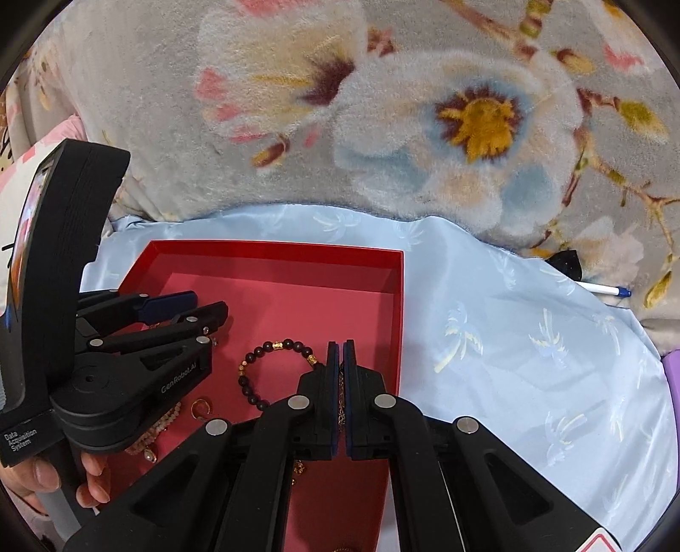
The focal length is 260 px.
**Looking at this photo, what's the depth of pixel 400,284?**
16.9cm

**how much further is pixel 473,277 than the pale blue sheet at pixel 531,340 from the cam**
4.2cm

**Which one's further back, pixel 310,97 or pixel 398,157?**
pixel 398,157

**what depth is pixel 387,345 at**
18.8cm

